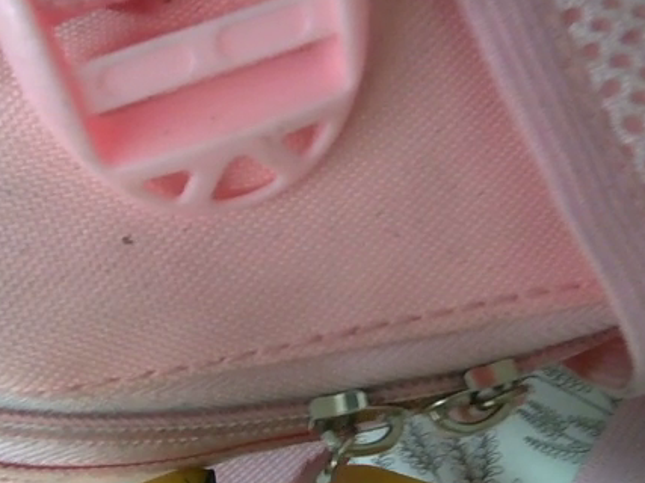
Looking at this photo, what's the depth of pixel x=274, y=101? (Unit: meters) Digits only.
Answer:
0.065
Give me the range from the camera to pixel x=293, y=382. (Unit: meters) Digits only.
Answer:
0.091
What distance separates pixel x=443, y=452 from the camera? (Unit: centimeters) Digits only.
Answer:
17.2
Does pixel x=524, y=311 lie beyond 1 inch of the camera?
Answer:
yes
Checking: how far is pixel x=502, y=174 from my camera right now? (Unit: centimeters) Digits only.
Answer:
8.4
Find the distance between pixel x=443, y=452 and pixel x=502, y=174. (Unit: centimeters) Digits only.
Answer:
11.3
